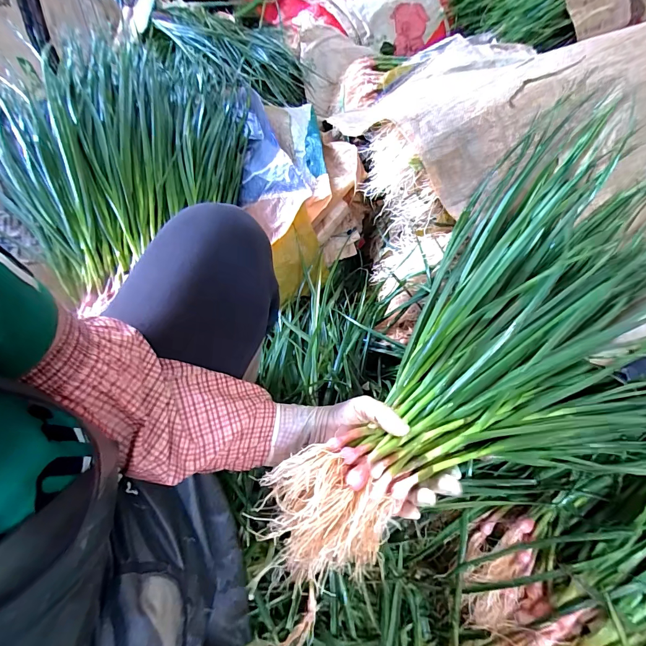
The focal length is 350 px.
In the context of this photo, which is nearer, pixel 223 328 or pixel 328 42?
pixel 223 328

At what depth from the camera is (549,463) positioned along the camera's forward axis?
37.1 cm

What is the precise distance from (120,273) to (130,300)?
1.046 feet

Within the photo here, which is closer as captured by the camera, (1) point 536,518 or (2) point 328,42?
(1) point 536,518

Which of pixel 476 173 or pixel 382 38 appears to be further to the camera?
pixel 382 38

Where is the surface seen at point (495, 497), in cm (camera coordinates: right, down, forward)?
(22.1, 22.3, 44.7)

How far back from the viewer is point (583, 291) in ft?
1.377

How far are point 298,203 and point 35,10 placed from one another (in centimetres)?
96.1

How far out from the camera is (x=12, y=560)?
0.542 ft

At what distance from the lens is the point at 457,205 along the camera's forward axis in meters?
0.515

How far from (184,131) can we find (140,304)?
0.521 m

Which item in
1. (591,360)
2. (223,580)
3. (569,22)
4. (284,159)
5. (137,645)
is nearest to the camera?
(137,645)

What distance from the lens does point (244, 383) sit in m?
0.387

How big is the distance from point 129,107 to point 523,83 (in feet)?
2.171

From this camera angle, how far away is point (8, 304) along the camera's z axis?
212mm

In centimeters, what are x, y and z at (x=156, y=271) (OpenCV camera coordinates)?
(-15.7, -4.9, 33.0)

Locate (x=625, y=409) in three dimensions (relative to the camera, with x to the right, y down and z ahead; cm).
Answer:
(34.4, 9.8, 39.7)

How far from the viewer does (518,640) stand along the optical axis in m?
0.382

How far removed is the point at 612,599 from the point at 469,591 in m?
0.142

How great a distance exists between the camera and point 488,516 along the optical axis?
45.0 centimetres

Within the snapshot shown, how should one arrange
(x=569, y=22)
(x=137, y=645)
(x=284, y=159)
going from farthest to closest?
(x=569, y=22) → (x=284, y=159) → (x=137, y=645)

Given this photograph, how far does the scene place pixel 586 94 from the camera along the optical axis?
0.470 metres

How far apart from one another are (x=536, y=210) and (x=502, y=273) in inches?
4.39
